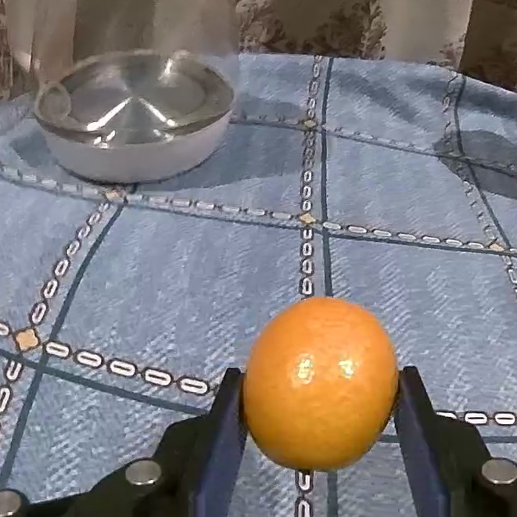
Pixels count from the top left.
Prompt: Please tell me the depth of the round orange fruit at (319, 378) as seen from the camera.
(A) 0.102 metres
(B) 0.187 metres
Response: (A)

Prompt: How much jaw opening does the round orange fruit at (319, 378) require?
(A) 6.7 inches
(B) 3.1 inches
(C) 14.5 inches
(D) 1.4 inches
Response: (D)

